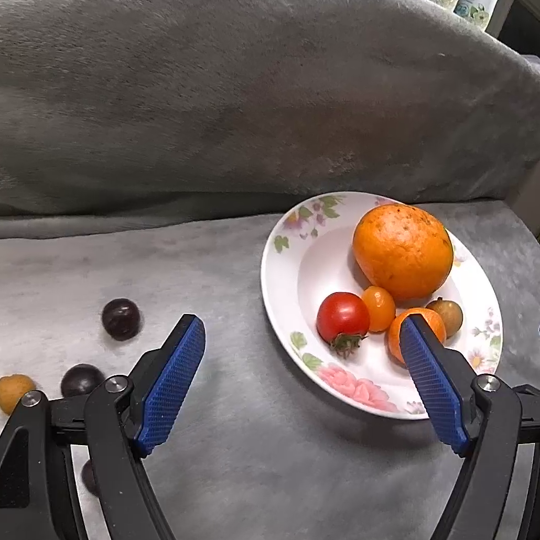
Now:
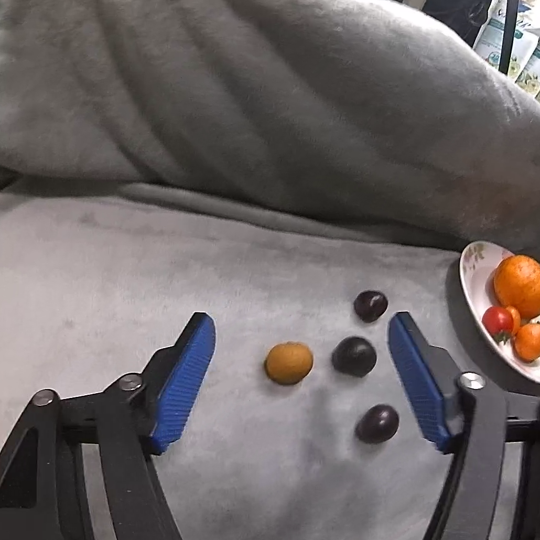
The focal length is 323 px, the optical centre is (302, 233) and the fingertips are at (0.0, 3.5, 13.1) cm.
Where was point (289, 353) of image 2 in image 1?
[1, 389]
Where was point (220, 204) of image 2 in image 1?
out of view
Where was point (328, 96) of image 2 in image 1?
[5, 84]
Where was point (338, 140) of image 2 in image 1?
[35, 126]
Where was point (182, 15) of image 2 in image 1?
out of view
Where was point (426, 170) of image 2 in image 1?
[163, 119]
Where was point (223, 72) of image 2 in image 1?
out of view
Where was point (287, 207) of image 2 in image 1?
[55, 210]
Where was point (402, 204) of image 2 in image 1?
[165, 171]
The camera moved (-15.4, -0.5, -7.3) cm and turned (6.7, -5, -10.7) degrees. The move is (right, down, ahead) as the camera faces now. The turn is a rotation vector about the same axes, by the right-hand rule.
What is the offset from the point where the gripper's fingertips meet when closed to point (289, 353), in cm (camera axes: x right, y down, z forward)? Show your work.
Match in image 1: (1, 389)
Lens distortion: too large to triangulate
Depth by eye ≈ 17.4 cm
Right of the camera ≈ -0.7 cm
Down from the camera ≈ 6.8 cm
Offset = (right, down, depth) − fingertips = (-0.7, 6.8, 17.4) − (0.0, 3.5, 13.1) = (-0.7, 3.3, 4.3) cm
Would the fingertips close on that exact spot? no
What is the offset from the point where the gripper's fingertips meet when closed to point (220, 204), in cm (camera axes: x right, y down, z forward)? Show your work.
Match in image 1: out of view, so can't triangulate
Depth by eye ≈ 25.8 cm
Right of the camera ≈ -6.7 cm
Down from the camera ≈ -2.4 cm
Offset = (right, down, depth) − fingertips = (-6.7, -2.4, 25.8) − (0.0, 3.5, 13.1) = (-6.7, -5.9, 12.7) cm
Would the fingertips close on that exact spot? no
